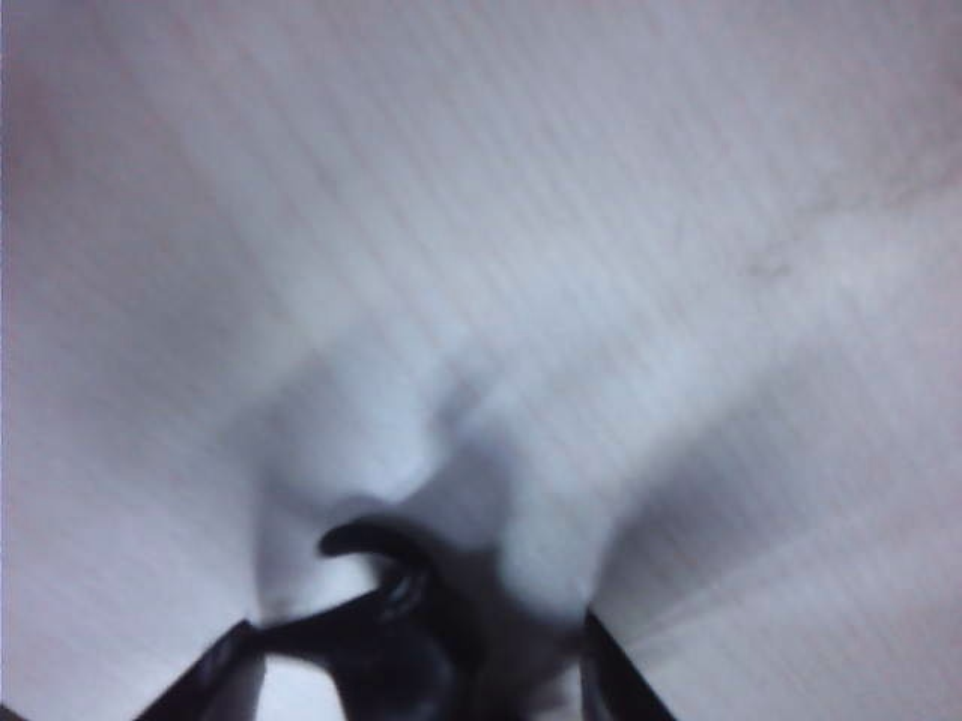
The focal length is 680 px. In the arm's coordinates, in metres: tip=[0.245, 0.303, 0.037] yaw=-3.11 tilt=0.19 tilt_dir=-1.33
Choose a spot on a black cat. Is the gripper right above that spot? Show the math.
Black cat: pixel (394, 631)
Spot straight below the gripper: (426, 618)
Offset right in the picture ~ -0.004 m
Offset up in the picture ~ -0.001 m
Picture right, in the arm's axes = (cos(yaw), sin(yaw)) = (cos(-3.11), sin(-3.11)) = (-1.000, -0.032)
Picture up, in the arm's axes = (-sin(yaw), cos(yaw)) = (0.032, -1.000)
Move = offset right * picture right + offset up * picture up = -0.004 * (-1.000, -0.032) + (-0.001) * (0.032, -1.000) = (0.004, 0.001) m
Goal = tip + move = (0.245, 0.303) + (0.004, 0.001) = (0.249, 0.304) m
Distance to move = sqrt(0.004**2 + 0.001**2) = 0.004 m
Lined up (within 0.02 m)? 0.004 < 0.02, so yes
